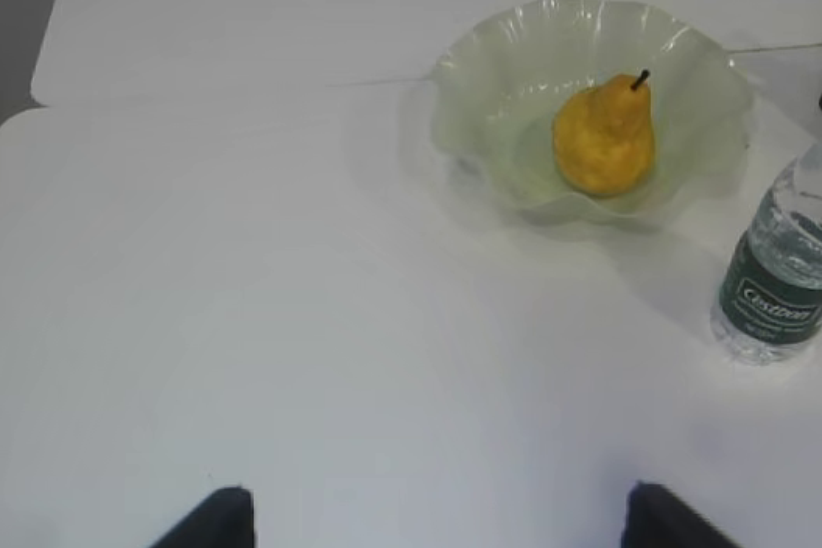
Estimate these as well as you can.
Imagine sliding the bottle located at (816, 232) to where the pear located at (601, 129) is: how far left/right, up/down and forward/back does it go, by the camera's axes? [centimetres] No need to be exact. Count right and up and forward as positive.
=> -8, 8, 12
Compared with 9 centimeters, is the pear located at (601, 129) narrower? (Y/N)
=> Y.
